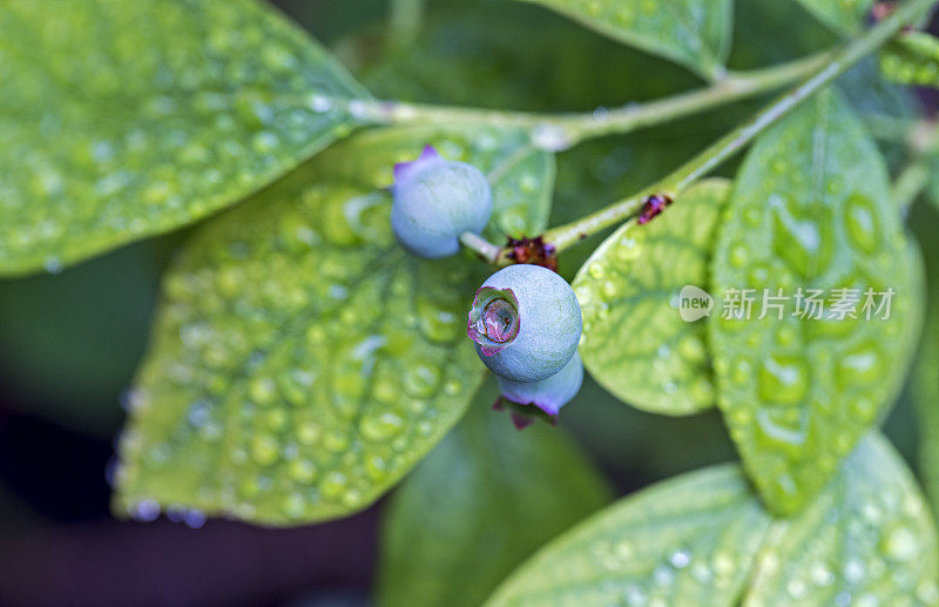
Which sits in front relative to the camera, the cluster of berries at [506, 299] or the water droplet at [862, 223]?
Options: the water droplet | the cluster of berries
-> the cluster of berries
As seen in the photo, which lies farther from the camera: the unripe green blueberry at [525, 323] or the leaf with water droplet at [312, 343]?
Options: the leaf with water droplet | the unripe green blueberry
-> the leaf with water droplet
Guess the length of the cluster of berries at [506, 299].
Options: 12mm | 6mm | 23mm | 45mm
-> 23mm
